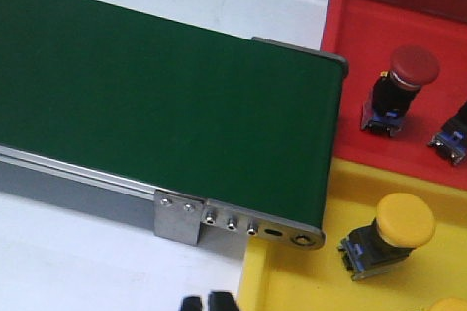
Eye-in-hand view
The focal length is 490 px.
What's the red cap near <413, 63>'s width? [meters] Just the number.
0.036
How far does the camera sit from the red cap near <413, 63>? [meters] Just the number.
0.371
